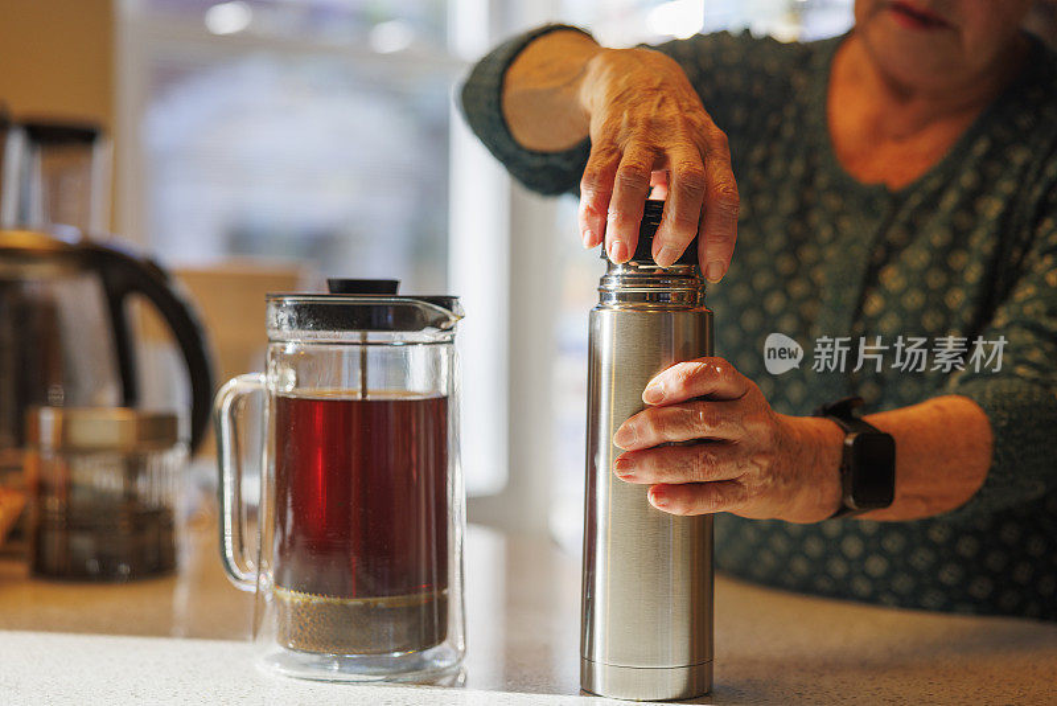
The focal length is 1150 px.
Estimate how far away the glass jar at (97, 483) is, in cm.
92.5
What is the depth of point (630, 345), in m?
0.580
